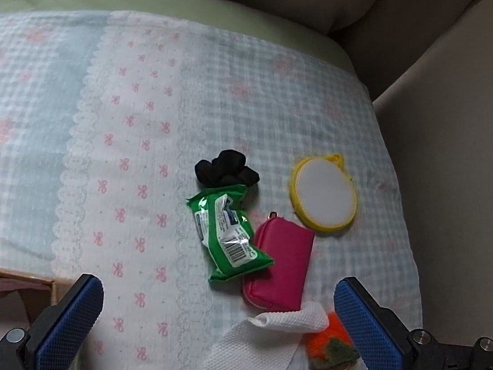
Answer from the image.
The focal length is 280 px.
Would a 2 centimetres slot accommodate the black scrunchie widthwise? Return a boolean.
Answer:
False
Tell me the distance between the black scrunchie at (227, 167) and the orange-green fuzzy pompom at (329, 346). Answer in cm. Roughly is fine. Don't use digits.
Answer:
Twenty-four centimetres
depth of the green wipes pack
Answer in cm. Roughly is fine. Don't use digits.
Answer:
Twenty-seven centimetres
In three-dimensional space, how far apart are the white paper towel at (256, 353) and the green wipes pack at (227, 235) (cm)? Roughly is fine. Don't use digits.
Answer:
Fifteen centimetres
